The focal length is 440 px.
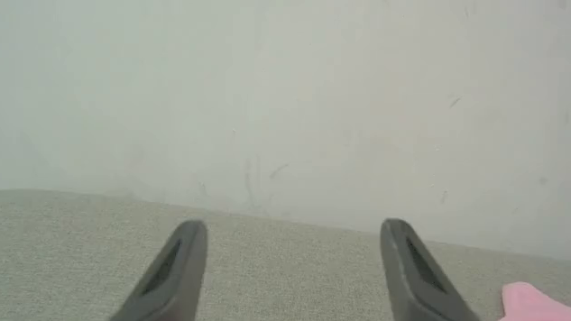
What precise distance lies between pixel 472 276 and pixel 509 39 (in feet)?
0.934

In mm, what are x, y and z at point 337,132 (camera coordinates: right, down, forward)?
(65, -35, 558)

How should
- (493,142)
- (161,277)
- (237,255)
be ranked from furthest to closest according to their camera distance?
(493,142) > (237,255) > (161,277)

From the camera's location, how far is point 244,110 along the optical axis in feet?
1.810

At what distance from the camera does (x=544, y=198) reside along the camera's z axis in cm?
58.8

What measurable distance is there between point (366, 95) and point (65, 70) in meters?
0.358

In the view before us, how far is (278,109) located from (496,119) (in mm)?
272

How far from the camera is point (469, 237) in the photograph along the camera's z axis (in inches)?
24.30

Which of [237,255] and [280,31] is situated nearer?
[237,255]

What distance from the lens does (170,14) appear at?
1.665ft

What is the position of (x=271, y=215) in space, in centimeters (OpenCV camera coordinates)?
(-2.0, 7.6, 61.3)

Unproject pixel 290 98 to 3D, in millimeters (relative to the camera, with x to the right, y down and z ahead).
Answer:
(5, -74, 543)

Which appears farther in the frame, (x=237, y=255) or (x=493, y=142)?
(x=493, y=142)

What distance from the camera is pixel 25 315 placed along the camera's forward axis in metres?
0.285

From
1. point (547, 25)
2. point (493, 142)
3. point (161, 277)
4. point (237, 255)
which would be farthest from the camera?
point (493, 142)

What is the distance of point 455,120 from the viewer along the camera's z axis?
54.6cm

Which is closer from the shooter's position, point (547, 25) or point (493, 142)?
point (547, 25)

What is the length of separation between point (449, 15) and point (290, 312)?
373 millimetres

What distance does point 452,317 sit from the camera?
2.91 inches

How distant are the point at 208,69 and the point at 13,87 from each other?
0.237 m

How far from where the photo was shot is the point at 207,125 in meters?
0.562

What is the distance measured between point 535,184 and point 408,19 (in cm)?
28.6

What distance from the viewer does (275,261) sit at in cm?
36.7
